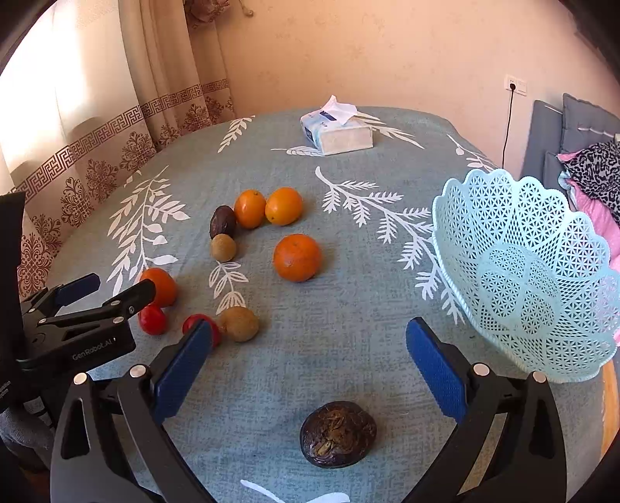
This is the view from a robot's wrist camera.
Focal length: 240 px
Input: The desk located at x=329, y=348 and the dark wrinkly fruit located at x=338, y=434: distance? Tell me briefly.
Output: They're about 0.065 metres apart.
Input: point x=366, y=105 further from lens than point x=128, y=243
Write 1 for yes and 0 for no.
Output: 1
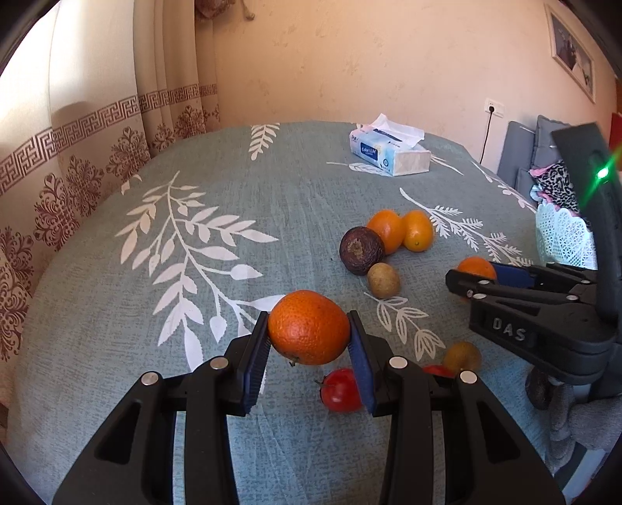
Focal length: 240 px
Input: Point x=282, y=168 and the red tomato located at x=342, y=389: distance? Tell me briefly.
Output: They're about 0.327 metres apart.
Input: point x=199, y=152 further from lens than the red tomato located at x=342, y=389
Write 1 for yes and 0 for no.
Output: 1
